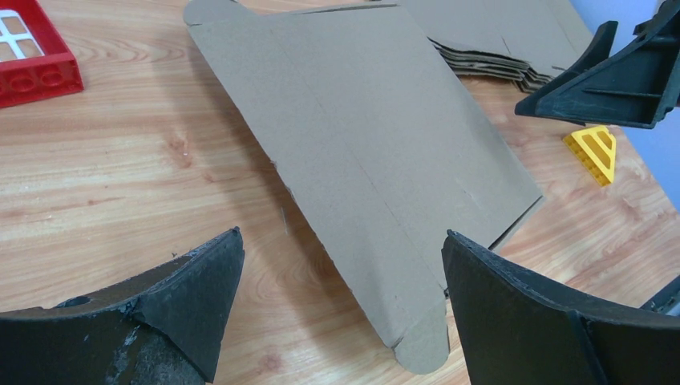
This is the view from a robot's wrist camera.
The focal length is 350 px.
To place the small red box at <38, 78> at the cardboard at <400, 168>, the robot would have to move it horizontally to the right in the image.
The way the small red box at <38, 78> must go, vertically in the frame, to land at the cardboard at <400, 168> is down.
